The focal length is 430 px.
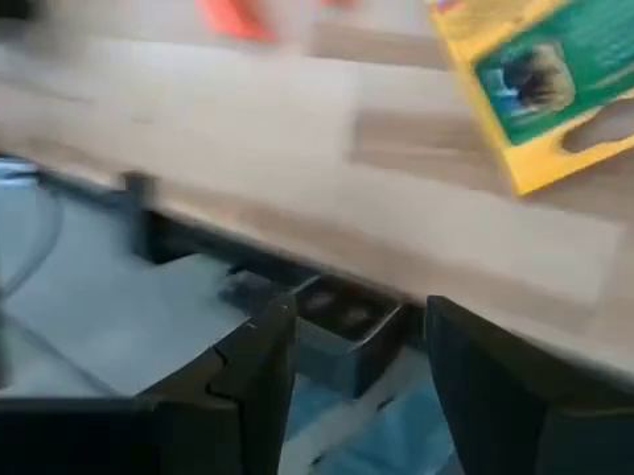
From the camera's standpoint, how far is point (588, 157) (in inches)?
5.78

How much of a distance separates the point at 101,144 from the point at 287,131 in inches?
6.38

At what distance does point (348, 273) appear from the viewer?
0.216 metres

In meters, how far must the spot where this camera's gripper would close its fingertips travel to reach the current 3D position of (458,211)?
0.089

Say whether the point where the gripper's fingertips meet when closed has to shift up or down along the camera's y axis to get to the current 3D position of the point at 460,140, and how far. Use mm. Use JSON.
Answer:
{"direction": "up", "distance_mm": 58}

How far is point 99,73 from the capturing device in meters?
0.284

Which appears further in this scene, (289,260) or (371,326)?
(289,260)

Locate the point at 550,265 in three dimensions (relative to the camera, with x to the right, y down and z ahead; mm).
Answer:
(90, 11, 165)

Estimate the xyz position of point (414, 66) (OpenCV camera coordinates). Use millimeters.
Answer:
(40, -70, 174)

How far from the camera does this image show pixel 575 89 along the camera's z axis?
5.58 inches

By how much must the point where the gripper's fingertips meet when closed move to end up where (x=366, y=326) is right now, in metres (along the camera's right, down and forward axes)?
(0.008, 0.017, 0.064)

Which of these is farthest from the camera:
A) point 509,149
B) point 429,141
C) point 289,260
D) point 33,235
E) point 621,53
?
point 33,235

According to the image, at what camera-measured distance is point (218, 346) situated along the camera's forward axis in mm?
77

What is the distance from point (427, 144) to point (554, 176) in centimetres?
5.0

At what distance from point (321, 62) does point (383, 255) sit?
0.093 meters

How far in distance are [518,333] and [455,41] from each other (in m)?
0.119

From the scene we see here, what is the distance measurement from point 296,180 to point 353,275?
0.056m

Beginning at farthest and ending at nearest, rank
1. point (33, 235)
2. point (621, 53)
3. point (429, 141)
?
1. point (33, 235)
2. point (429, 141)
3. point (621, 53)

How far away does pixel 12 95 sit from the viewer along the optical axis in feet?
1.151

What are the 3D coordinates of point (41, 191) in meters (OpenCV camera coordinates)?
(-0.232, -0.038, 0.362)

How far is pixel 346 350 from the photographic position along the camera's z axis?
163mm

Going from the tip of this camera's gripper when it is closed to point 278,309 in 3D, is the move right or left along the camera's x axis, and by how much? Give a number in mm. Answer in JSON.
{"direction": "left", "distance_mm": 20}

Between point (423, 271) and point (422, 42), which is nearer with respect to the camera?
point (422, 42)

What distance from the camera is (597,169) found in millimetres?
149

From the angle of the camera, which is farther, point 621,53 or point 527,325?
point 527,325

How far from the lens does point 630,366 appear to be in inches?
6.21

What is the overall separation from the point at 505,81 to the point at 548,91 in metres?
0.015
